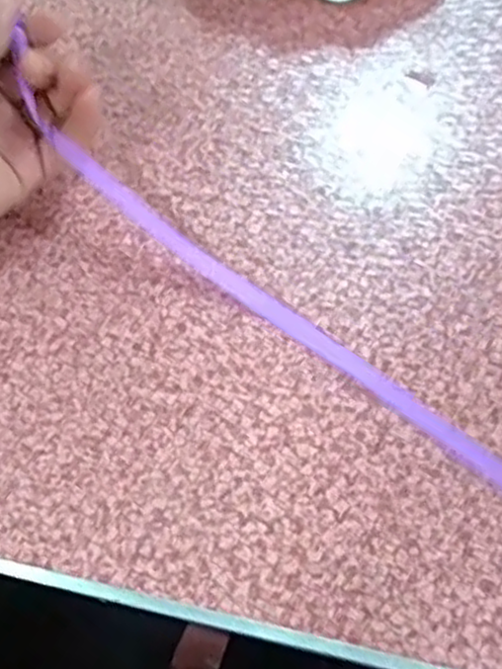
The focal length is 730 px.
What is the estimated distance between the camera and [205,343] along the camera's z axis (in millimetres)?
337

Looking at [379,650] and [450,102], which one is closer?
[379,650]

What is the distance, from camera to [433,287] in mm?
355

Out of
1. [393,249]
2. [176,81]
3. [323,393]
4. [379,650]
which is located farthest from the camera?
[176,81]

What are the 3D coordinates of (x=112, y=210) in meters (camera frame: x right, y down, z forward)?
(-0.070, -0.063, 0.364)

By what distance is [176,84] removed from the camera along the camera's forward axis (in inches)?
15.72

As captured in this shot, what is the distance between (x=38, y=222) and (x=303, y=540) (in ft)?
0.64

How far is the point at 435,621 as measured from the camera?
0.29 metres

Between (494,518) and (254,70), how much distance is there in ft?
0.86

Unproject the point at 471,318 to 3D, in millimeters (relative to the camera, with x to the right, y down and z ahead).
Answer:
(102, -8, 349)

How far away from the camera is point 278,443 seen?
319 mm

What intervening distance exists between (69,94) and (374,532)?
0.23m

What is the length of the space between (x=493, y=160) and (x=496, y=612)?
0.720ft

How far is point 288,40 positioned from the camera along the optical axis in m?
0.42

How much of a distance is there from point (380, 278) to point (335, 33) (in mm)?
163

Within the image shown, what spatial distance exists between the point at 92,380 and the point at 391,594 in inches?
5.93

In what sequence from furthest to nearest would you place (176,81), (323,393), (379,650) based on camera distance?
(176,81), (323,393), (379,650)

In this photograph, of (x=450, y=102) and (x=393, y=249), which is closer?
(x=393, y=249)

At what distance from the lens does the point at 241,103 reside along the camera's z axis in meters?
0.40

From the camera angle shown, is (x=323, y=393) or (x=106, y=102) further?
(x=106, y=102)

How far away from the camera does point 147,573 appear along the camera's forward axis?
0.29 m

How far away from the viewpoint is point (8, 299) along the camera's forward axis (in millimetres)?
341

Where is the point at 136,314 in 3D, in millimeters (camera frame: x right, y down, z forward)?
(-54, -9, 341)
